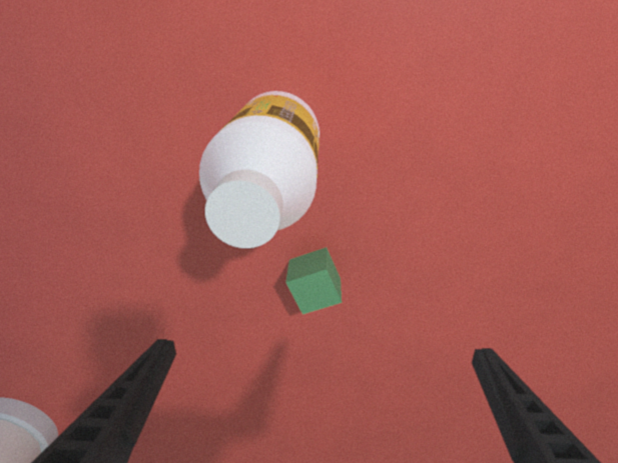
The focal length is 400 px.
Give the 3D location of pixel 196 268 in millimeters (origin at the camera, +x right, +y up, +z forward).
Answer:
(-93, -31, 329)

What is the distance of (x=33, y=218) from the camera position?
31.3 cm

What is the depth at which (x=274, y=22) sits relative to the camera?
0.793 ft

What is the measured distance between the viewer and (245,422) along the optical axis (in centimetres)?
41.8

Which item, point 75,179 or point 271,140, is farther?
point 75,179

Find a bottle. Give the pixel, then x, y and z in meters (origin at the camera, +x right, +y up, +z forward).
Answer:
(260, 169), at (-0.020, 0.026, 0.167)

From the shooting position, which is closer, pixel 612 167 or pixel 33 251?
pixel 612 167

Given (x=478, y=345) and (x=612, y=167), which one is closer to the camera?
(x=612, y=167)

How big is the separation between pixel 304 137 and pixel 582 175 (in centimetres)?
21.1

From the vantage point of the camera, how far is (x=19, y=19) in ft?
0.810

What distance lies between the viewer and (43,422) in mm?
419

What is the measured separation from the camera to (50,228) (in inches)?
12.46

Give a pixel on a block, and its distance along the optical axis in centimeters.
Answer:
(314, 281), 29.1 centimeters

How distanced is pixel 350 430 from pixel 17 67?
42.4 cm

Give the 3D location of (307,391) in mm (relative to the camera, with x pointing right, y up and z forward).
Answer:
(-1, -158, 392)

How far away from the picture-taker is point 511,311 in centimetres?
33.7

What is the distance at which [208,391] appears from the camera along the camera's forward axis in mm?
398

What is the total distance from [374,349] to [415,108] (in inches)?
8.47

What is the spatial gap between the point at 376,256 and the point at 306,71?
5.83 inches
